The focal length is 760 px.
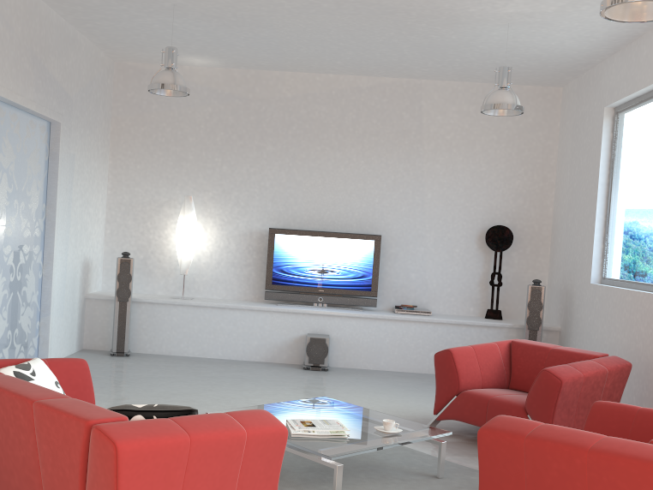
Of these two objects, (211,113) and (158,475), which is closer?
(158,475)

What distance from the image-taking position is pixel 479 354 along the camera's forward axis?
6.09 metres

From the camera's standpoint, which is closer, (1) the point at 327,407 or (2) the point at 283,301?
(1) the point at 327,407

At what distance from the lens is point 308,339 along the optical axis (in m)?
8.48

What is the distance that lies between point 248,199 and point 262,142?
0.72 metres

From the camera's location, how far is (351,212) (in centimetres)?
940

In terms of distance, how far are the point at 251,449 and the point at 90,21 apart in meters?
5.80

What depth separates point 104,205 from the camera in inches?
366

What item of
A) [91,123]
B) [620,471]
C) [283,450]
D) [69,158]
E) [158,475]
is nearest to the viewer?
[158,475]

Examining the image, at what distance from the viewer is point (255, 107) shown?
9386mm

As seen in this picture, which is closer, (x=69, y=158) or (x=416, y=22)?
(x=416, y=22)

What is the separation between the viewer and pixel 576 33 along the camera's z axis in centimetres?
711

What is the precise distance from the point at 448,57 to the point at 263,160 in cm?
256

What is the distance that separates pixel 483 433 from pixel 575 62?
571 cm

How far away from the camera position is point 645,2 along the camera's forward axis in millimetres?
4024

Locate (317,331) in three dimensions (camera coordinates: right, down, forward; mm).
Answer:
(-106, 1001, 8802)

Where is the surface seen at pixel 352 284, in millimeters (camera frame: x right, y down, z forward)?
(312, 481, 9162)

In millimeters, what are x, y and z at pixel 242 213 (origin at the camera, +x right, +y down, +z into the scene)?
(-1037, -387, 9396)

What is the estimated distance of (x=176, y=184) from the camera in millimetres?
9396

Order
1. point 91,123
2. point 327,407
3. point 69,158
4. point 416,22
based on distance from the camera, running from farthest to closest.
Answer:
1. point 91,123
2. point 69,158
3. point 416,22
4. point 327,407

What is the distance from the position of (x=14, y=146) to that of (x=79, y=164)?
1.51 metres

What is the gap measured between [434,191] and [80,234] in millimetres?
4220

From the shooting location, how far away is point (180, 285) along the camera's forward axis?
30.9ft
